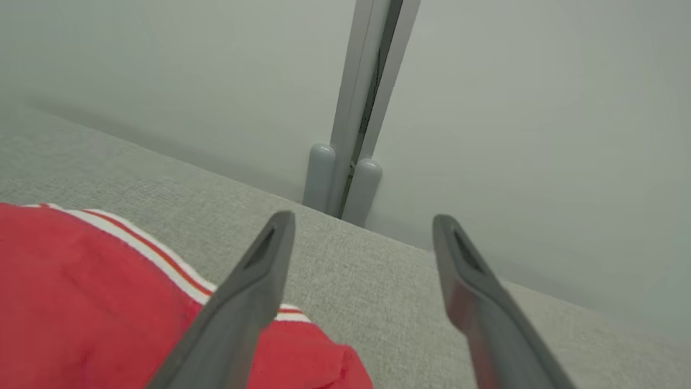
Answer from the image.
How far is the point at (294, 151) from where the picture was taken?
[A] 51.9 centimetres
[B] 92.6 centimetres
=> [A]
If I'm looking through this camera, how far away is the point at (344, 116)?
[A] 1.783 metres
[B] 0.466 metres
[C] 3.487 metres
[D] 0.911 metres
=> [B]
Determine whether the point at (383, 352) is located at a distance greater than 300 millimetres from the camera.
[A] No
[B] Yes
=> [A]
